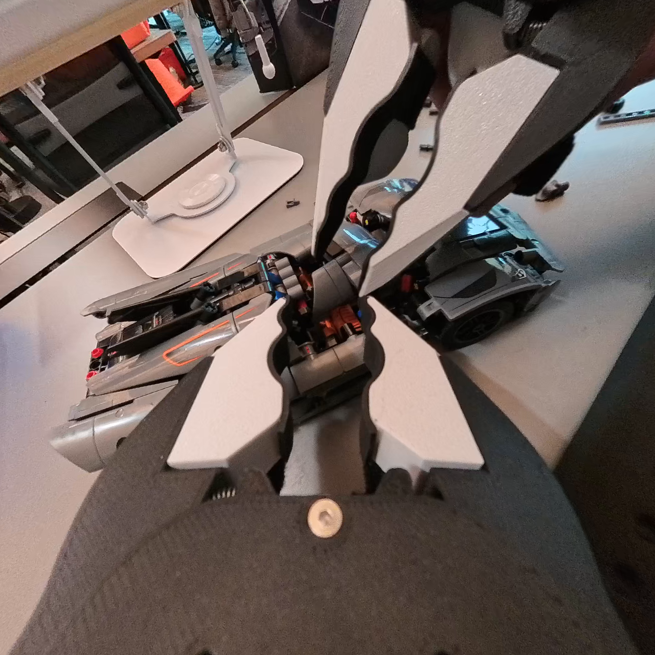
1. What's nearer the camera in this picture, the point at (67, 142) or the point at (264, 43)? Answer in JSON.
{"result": "point at (264, 43)"}
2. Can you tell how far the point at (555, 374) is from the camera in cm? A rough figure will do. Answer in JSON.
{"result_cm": 16}
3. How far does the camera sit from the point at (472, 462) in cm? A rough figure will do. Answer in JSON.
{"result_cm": 6}
